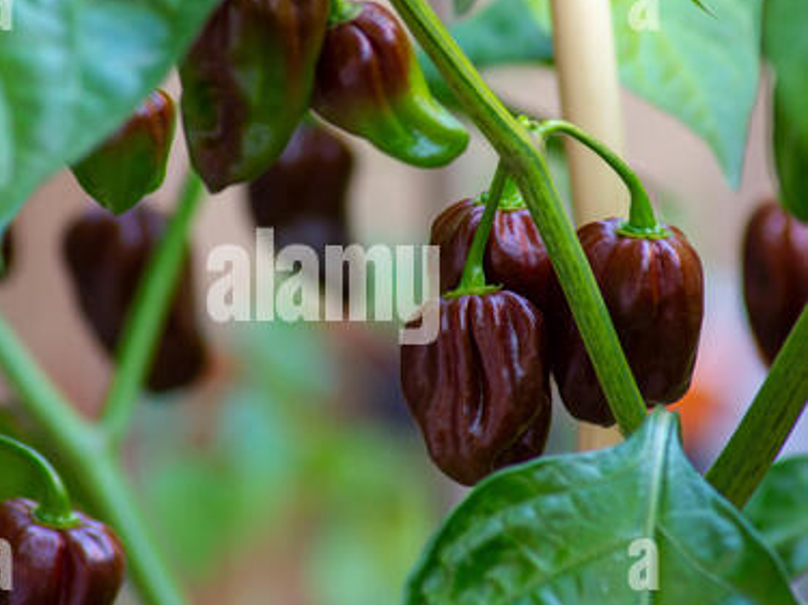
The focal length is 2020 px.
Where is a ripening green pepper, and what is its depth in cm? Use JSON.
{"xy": [384, 89], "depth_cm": 47.9}
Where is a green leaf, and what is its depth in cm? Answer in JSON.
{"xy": [597, 541], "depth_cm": 46.4}
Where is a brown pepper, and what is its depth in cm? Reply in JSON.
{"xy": [636, 317], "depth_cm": 48.6}
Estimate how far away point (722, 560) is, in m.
0.455
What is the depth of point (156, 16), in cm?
40.0
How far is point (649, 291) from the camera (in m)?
0.483
